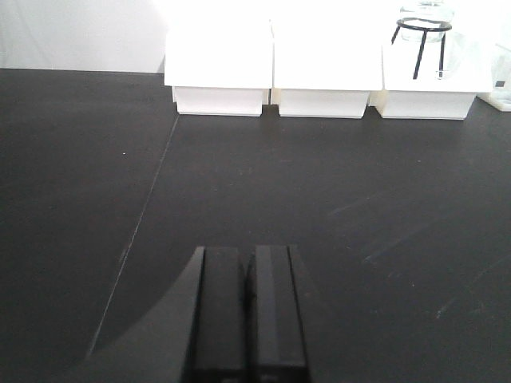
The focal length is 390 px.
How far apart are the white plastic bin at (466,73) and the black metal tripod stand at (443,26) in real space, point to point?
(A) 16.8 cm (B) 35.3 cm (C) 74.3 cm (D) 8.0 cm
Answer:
(D) 8.0 cm
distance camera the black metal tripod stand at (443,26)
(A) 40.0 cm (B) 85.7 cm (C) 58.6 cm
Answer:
(C) 58.6 cm
